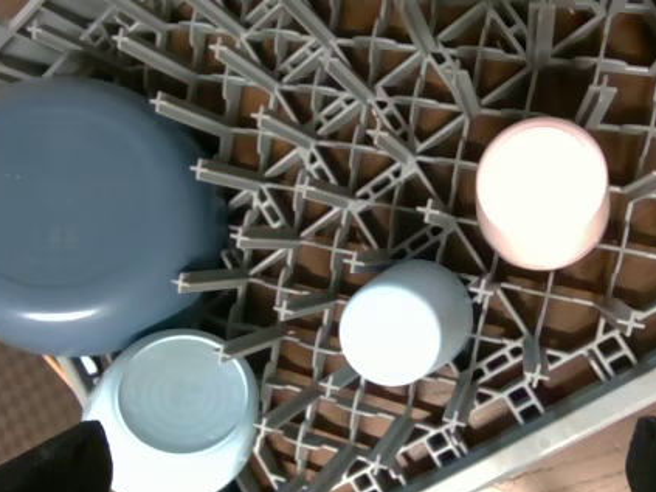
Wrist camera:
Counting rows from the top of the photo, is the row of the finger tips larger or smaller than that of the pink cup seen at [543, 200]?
Larger.
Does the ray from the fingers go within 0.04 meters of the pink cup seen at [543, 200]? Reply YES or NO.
NO.
